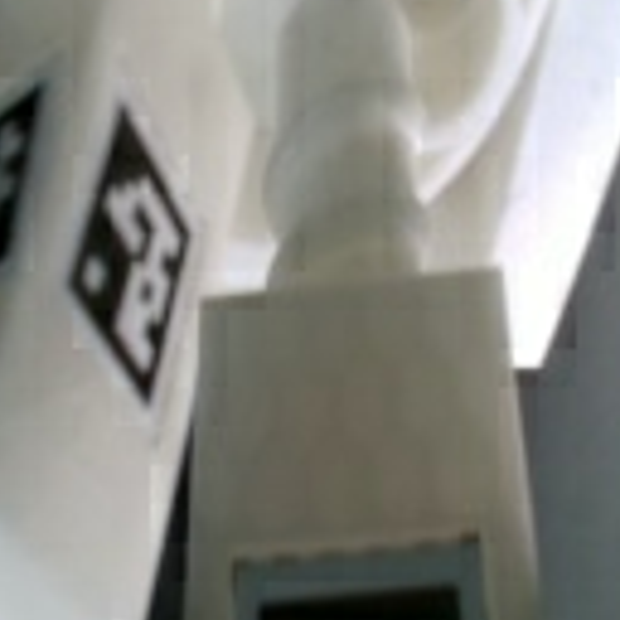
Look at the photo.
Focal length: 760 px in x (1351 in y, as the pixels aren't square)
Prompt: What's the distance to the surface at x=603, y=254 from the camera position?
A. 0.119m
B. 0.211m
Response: B

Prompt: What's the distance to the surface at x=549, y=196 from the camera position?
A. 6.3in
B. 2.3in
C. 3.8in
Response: A

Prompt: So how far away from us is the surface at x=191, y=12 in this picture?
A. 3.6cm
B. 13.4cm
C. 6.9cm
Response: B

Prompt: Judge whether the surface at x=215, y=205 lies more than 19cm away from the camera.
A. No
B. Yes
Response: A

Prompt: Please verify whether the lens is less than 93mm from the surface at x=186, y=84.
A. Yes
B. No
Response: B

